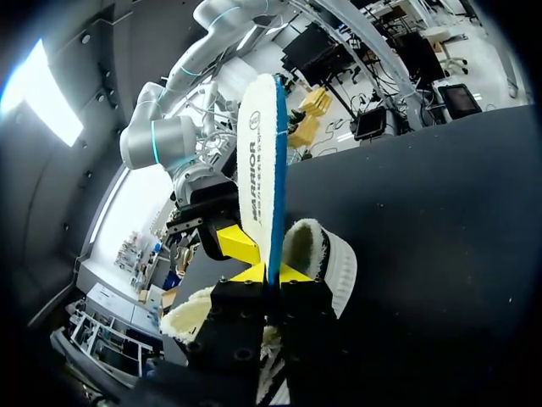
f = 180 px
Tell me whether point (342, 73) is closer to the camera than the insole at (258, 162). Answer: no
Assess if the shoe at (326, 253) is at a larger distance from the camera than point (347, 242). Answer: no
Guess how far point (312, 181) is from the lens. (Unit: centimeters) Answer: 27.7 centimeters
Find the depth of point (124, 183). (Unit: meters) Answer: 3.355 meters
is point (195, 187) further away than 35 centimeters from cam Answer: no
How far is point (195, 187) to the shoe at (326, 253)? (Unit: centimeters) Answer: 17.4 centimeters
